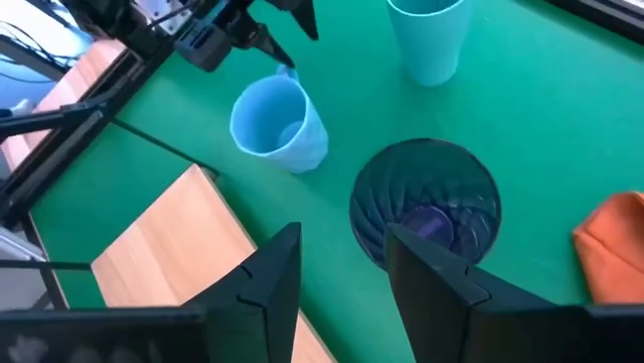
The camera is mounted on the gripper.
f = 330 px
Relative to the gripper, how far over to the left or right is the tumbler seen at (425, 206)? Use inches. No need to be exact.
right 4

